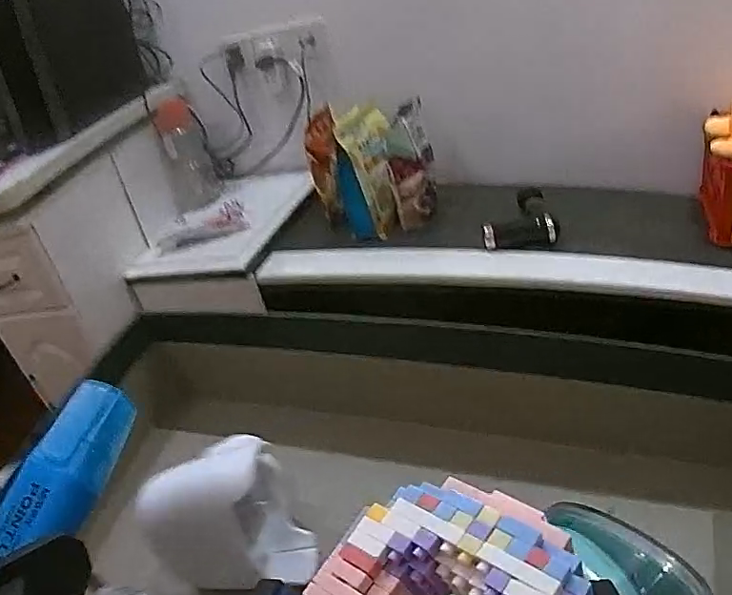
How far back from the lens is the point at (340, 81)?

~116.3 centimetres

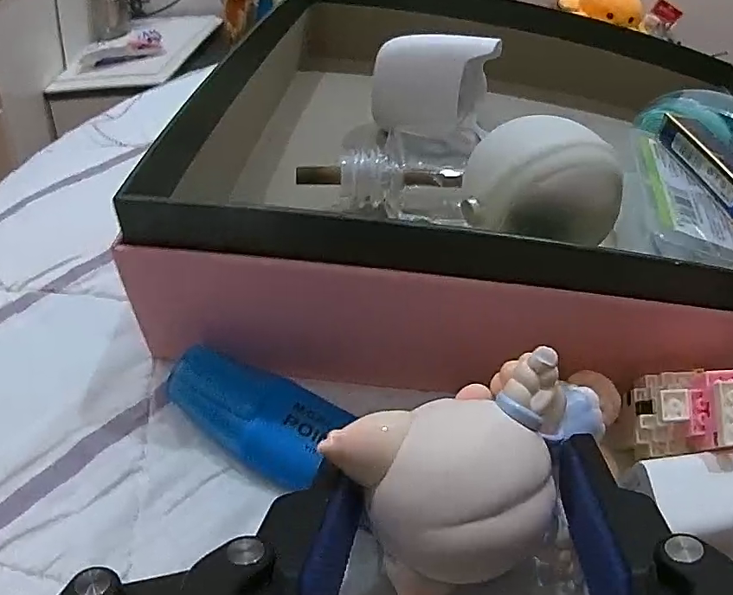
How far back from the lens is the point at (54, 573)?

~10.5 centimetres

